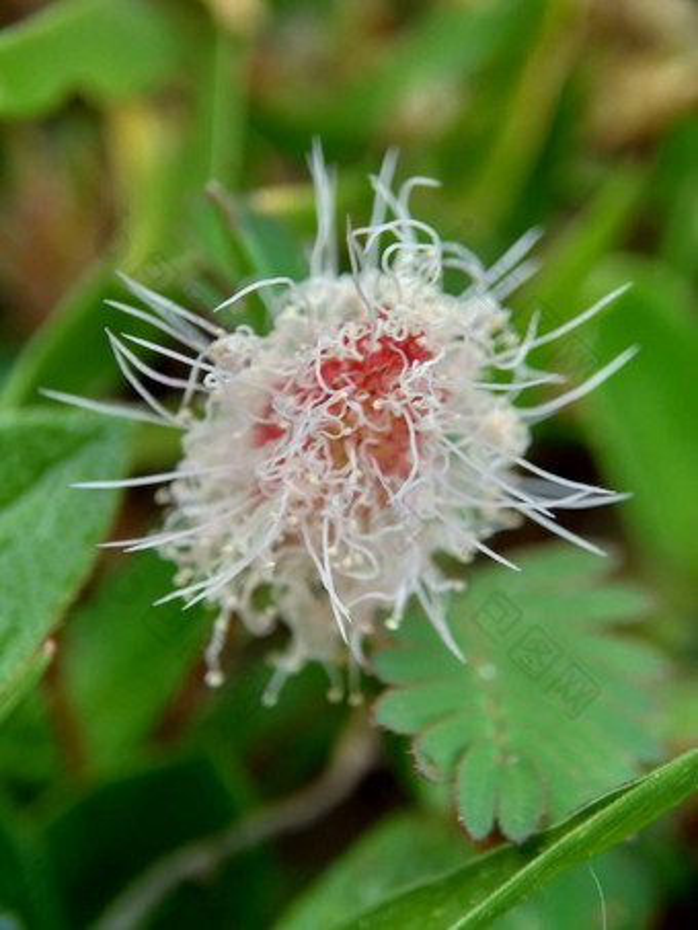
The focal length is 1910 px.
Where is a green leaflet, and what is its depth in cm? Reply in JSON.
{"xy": [524, 692], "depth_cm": 6.9}
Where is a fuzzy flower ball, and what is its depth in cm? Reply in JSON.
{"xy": [350, 436], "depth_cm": 6.4}
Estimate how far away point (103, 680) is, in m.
0.082
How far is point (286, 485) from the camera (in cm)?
6.4
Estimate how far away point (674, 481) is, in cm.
8.8
